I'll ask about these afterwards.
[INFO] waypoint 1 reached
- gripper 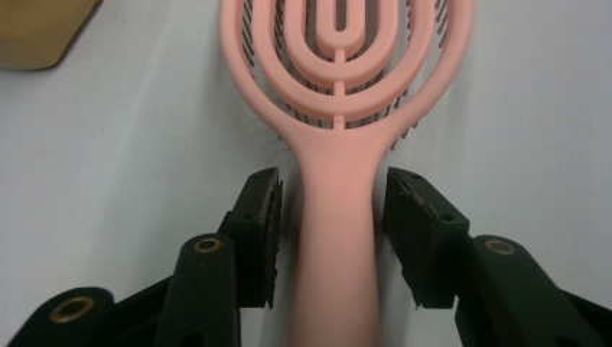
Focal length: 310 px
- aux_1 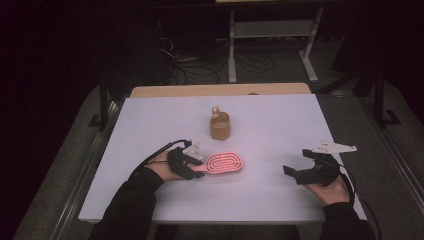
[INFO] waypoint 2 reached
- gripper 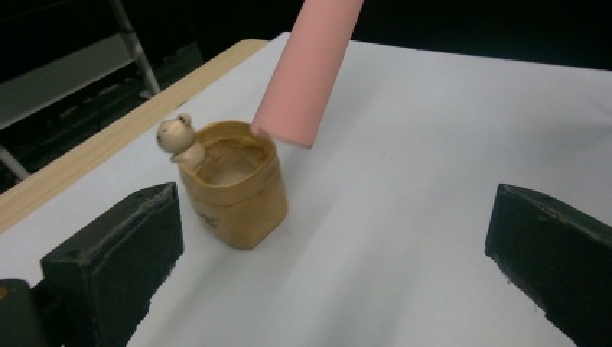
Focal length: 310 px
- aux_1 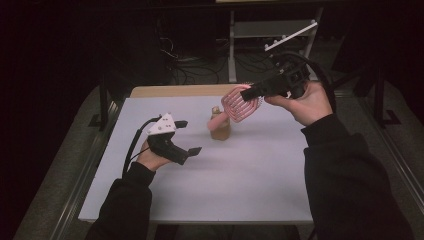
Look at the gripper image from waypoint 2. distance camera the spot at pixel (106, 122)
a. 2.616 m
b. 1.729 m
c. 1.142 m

b

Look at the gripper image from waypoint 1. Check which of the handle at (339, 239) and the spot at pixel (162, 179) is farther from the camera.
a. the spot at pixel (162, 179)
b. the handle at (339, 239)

a

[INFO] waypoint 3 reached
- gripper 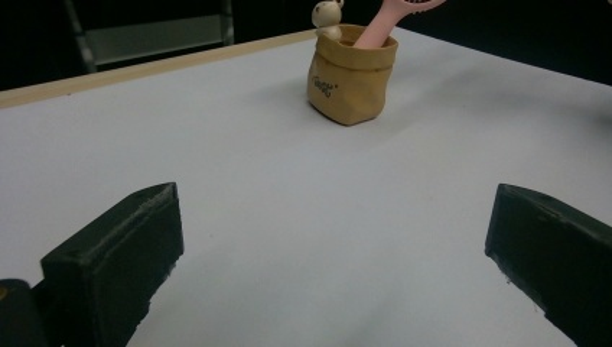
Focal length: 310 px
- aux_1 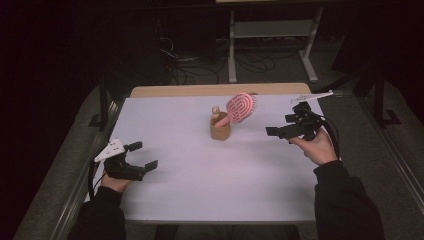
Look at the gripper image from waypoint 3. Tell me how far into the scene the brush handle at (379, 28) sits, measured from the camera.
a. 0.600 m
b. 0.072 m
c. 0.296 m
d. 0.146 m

c

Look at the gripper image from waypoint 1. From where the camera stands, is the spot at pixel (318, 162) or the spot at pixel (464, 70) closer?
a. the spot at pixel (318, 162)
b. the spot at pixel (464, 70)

a

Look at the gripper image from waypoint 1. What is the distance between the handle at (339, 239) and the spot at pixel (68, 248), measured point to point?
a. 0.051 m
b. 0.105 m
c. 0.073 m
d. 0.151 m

b

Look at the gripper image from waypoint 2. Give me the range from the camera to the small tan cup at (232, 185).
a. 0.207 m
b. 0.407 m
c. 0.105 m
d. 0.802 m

a

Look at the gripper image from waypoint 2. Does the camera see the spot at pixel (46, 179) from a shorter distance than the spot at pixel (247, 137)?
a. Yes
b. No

b

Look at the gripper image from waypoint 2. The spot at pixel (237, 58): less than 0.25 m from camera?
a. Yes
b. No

b

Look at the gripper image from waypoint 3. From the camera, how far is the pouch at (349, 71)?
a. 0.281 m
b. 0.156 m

a

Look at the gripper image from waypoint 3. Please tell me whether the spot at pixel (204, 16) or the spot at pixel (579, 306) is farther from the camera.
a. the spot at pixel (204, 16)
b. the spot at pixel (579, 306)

a

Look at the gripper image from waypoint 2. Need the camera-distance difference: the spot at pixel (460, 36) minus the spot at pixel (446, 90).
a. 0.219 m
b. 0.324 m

a

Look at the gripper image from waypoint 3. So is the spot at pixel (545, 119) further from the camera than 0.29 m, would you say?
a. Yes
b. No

a

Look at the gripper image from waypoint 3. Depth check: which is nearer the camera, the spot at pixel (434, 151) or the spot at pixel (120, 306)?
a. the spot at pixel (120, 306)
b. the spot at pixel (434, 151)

a

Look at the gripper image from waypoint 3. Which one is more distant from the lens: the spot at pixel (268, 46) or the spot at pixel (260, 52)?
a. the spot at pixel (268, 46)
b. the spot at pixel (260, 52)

a

